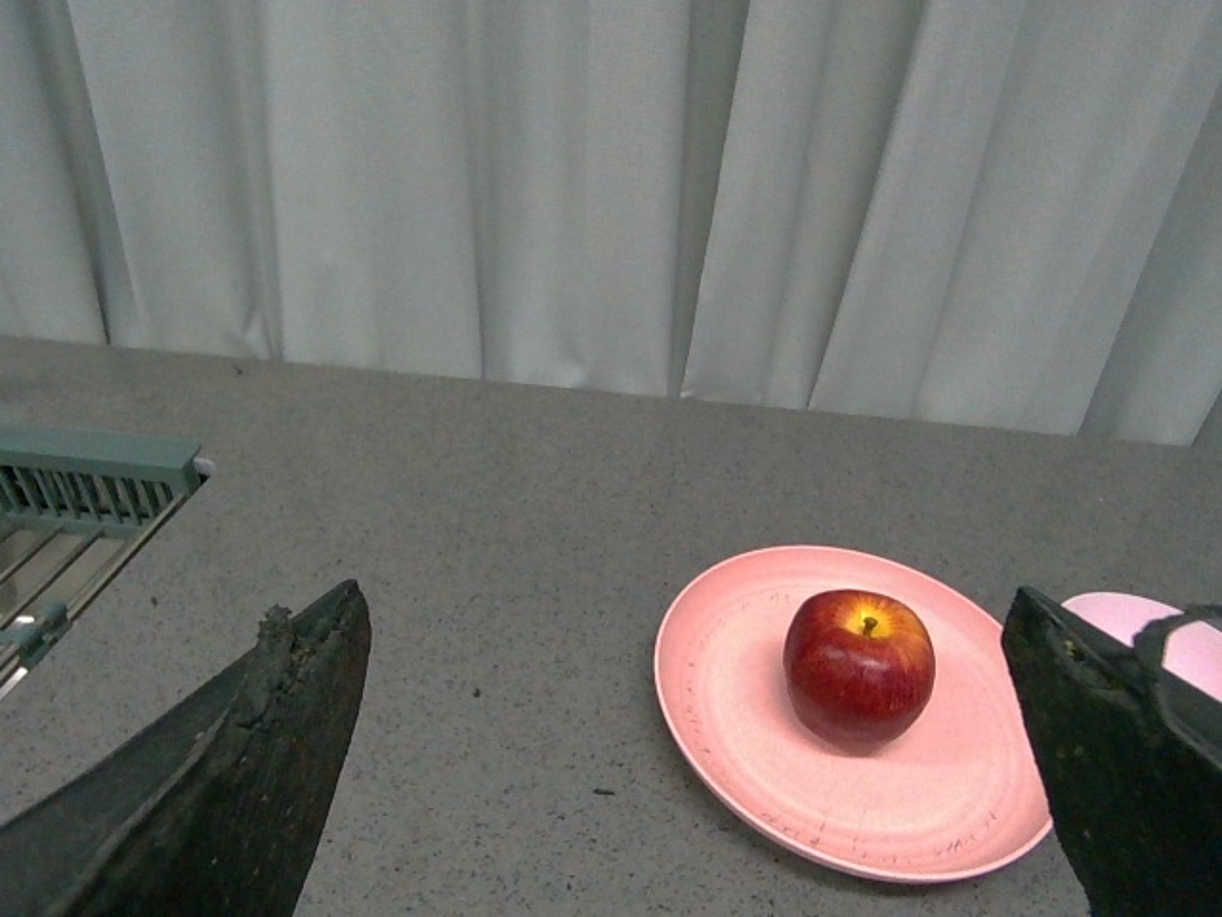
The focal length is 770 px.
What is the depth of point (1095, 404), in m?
0.76
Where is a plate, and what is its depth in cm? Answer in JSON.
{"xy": [940, 807], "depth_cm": 39.4}
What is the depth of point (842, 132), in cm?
62.7
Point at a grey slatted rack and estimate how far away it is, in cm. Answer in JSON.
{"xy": [86, 495], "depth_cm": 65.4}
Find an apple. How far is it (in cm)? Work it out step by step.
Pixel: (860, 648)
Endpoints: (859, 591), (859, 749)
Apparent size = 749 − 591 = 158 px
Actual size ≈ 8.3 cm
Distance = focal length × actual size / apparent size = 770 × 8.3 / 158 = 40.4 cm
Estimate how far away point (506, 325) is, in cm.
75.7
